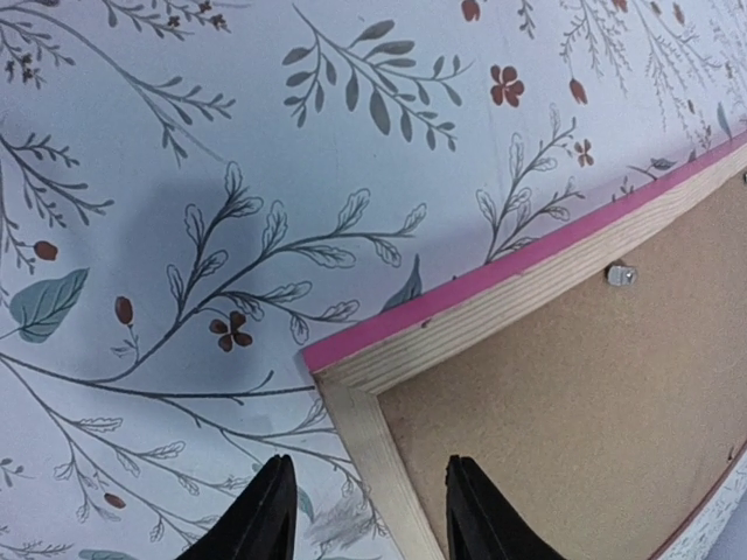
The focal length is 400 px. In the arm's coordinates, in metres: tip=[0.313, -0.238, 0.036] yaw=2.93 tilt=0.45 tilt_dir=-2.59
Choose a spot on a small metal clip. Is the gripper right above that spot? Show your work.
Small metal clip: pixel (621, 274)
Spot straight below the gripper: (355, 448)
Offset right in the image ~ 0.111 m
Offset up in the image ~ 0.045 m
Image right, in the arm's axes = (cos(yaw), sin(yaw)) = (cos(2.93), sin(2.93)) = (-0.978, 0.210)
Image up, in the arm's axes = (-sin(yaw), cos(yaw)) = (-0.210, -0.978)
Move = offset right * image right + offset up * image up = 0.111 * (-0.978, 0.210) + 0.045 * (-0.210, -0.978) = (-0.118, -0.021) m
Target = tip + move = (0.313, -0.238) + (-0.118, -0.021) = (0.195, -0.259) m
Distance to move = sqrt((-0.118)**2 + (-0.021)**2) = 0.120 m
Lined up (within 0.02 m)? 0.120 >= 0.02, so no
